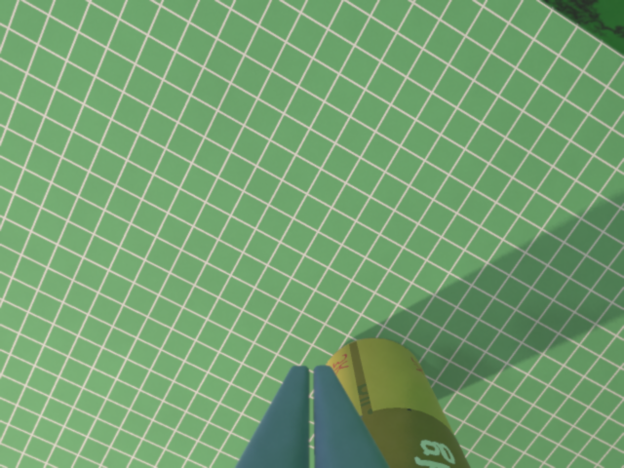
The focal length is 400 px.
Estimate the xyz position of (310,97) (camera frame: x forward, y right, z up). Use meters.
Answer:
(0.223, -0.001, 0.075)

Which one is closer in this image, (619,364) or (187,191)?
(187,191)

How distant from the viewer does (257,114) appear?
22.5cm

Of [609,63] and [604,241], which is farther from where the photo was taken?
[604,241]

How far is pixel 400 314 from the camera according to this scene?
252 millimetres

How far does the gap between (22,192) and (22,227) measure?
0.069ft

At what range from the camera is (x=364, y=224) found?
0.239 meters

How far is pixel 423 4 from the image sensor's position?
213 mm

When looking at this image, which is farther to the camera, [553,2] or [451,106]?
[553,2]

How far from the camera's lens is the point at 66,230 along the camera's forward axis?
0.239 metres

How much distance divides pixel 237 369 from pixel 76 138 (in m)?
0.167

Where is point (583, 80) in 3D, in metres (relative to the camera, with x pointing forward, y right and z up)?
(0.221, 0.149, 0.084)

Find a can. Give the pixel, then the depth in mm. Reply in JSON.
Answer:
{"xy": [397, 405], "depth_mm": 186}

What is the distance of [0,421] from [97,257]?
0.137 m

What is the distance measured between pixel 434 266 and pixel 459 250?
0.018m

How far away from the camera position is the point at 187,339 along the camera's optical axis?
255 millimetres

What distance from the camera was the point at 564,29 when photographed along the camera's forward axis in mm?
215

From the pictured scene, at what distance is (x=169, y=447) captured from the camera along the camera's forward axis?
0.894ft
